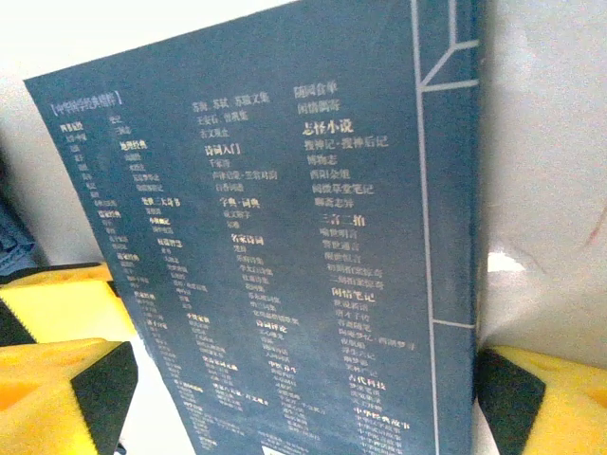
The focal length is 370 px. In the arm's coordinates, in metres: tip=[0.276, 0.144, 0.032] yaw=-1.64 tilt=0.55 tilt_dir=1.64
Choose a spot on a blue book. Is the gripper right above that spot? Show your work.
Blue book: pixel (285, 246)
Going straight down, the gripper lands at: (328, 332)
Error right in the image ≈ -0.013 m
Error up in the image ≈ 0.024 m
Image right, in the arm's axes = (cos(yaw), sin(yaw)) = (cos(-1.64), sin(-1.64)) = (-0.069, -0.998)
Image up, in the arm's axes = (-sin(yaw), cos(yaw)) = (0.998, -0.069)
Move = error right × image right + error up × image up = -0.013 × (-0.069, -0.998) + 0.024 × (0.998, -0.069) = (0.025, 0.011) m
New position = tip + move = (0.276, 0.144) + (0.025, 0.011) = (0.301, 0.155) m
Length of the move = √(0.025² + 0.011²) = 0.027 m
Lined up (within 0.02 m)? 0.027 ≥ 0.02, so no
